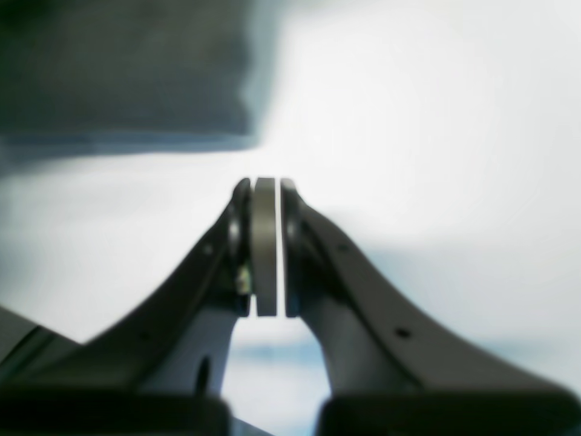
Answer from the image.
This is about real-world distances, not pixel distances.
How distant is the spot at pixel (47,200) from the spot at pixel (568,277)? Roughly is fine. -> 34cm.
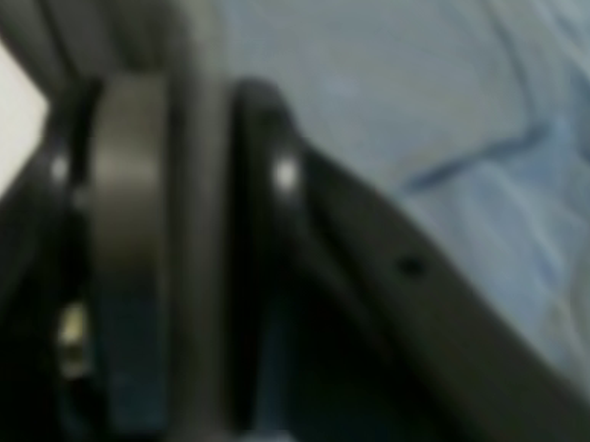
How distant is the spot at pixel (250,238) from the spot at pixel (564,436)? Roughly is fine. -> 4cm.
